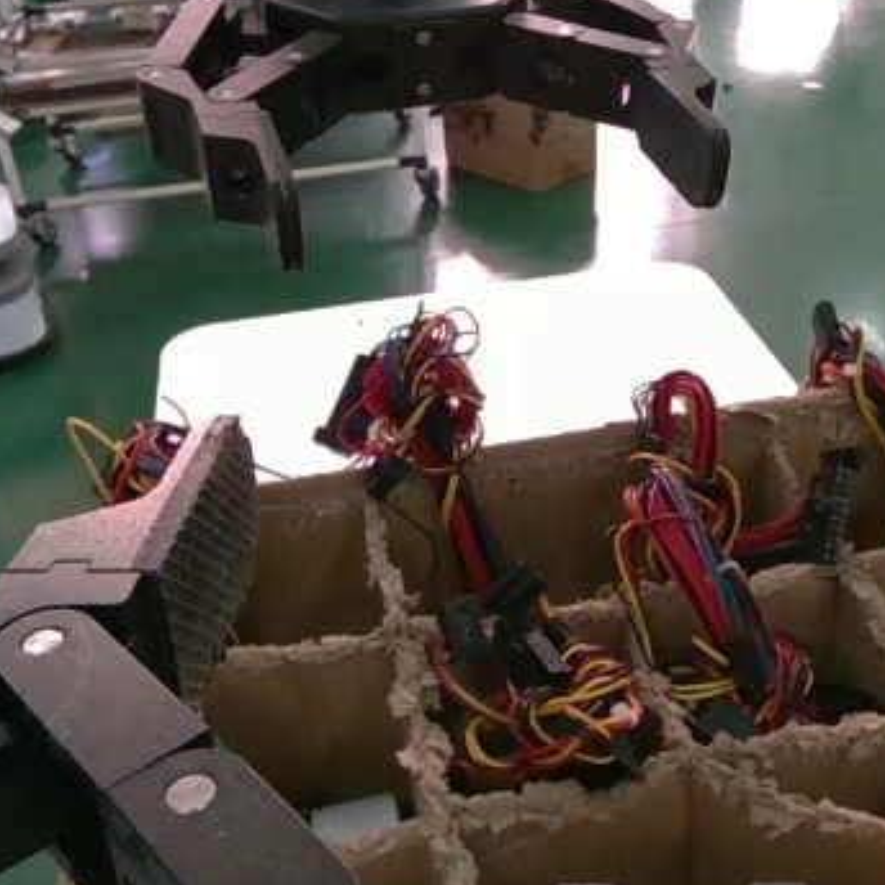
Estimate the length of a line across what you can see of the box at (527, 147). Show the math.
True size ≈ 47.3 cm
Opposite edges: (447, 127), (594, 164)
Size in pixels = √((594 - 447)² + (164 - 127)²) = 152 px
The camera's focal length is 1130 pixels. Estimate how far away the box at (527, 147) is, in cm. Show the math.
Depth = focal length × true size / size in pixels = 1130 × 47.3 / 152 = 351.6 cm
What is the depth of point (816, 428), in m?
0.524
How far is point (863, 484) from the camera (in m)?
0.525
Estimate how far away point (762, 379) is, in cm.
100.2
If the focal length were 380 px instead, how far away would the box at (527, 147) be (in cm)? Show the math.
Depth = focal length × true size / size in pixels = 380 × 47.3 / 152 = 118.2 cm
